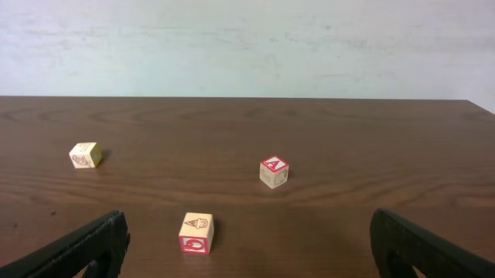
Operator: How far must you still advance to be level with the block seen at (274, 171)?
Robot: 21.8 centimetres
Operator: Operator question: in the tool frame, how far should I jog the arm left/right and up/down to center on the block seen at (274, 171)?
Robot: right by 3.8 centimetres, down by 11.1 centimetres
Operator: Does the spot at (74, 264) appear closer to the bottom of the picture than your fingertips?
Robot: yes
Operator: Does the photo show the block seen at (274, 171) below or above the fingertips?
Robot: above
